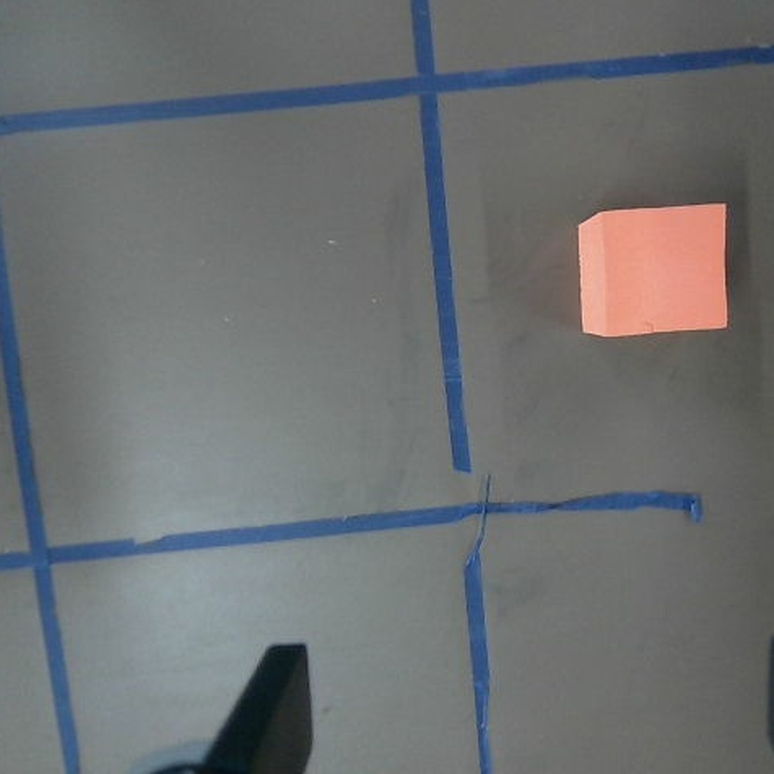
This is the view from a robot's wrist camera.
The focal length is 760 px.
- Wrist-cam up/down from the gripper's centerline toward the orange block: up
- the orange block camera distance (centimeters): 36
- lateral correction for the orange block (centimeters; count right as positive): +7
